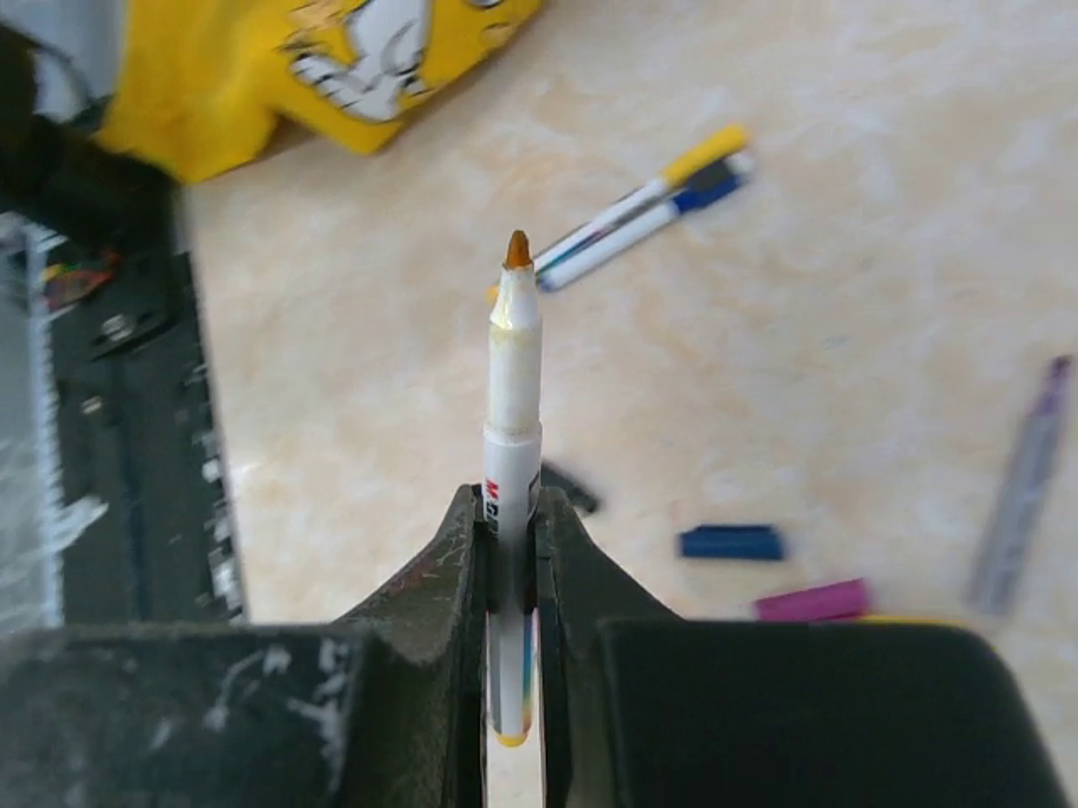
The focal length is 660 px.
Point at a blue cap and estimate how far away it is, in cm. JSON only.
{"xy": [750, 542], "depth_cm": 25.9}
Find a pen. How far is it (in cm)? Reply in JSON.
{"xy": [511, 433], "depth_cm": 10.9}
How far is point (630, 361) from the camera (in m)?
0.303
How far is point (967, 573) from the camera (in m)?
0.242
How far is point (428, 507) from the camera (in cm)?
31.9
